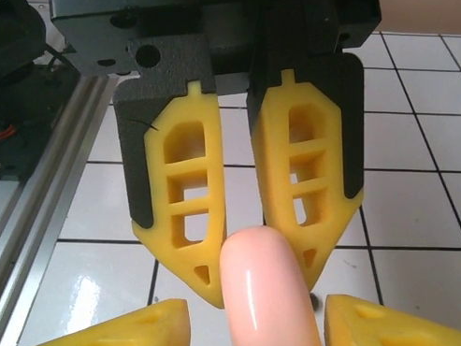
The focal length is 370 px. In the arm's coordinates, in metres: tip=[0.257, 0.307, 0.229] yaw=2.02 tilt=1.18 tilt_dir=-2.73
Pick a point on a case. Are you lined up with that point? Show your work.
Case: at (271, 326)
Going straight down, the gripper lands at: (255, 316)
Offset right in the picture ≈ 0.002 m
Offset up in the picture ≈ -0.007 m
Picture right, in the arm's axes = (cos(yaw), sin(yaw)) = (cos(2.02), sin(2.02)) = (-0.434, 0.901)
Picture up, in the arm's axes = (-sin(yaw), cos(yaw)) = (-0.901, -0.434)
Move = offset right × picture right + offset up × picture up = 0.002 × (-0.434, 0.901) + (-0.007) × (-0.901, -0.434) = (0.005, 0.005) m
Goal = tip + move = (0.257, 0.307) + (0.005, 0.005) = (0.262, 0.312) m
Length of the move = √(0.005² + 0.005²) = 0.007 m
Lined up (within 0.02 m)? 0.007 < 0.02, so yes
